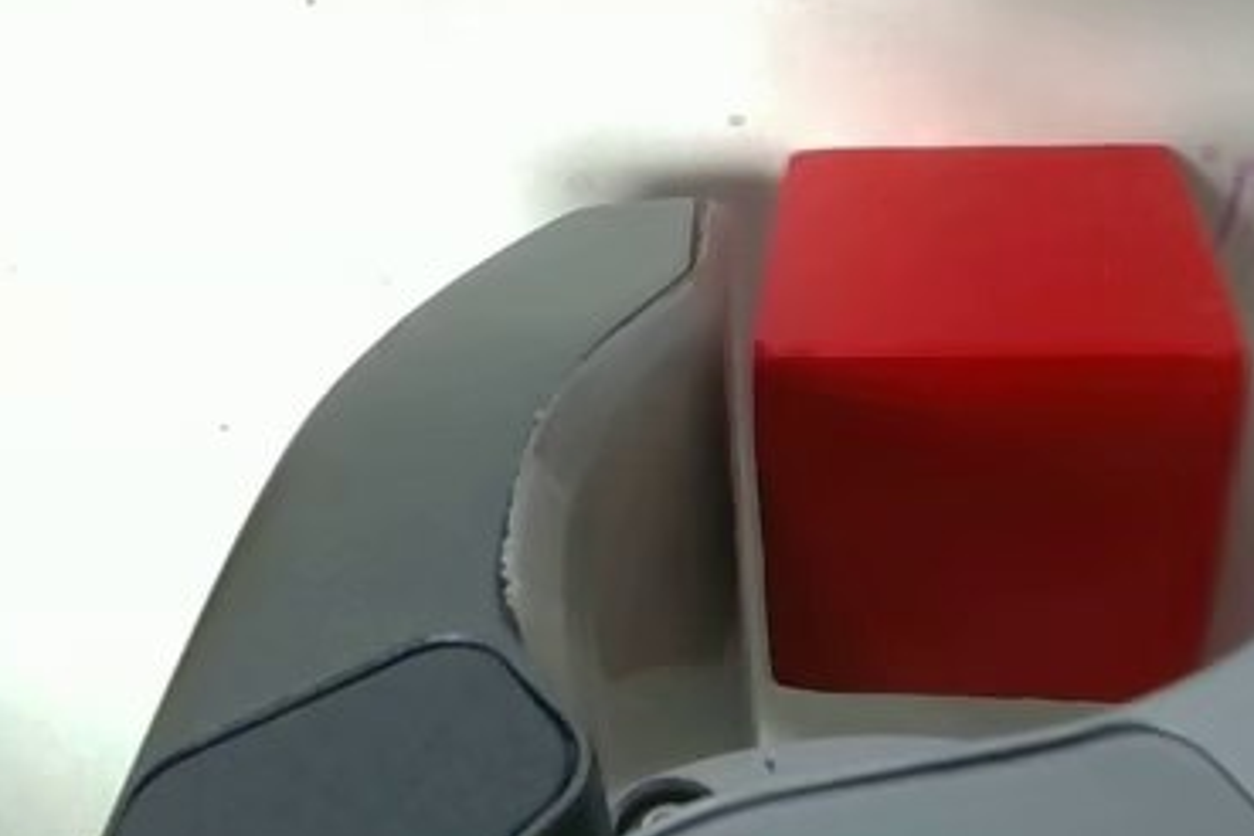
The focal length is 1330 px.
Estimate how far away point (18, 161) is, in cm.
15.3
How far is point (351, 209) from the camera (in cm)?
15.0
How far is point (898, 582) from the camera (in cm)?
11.5
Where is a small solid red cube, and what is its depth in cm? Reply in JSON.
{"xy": [1000, 419], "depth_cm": 10.4}
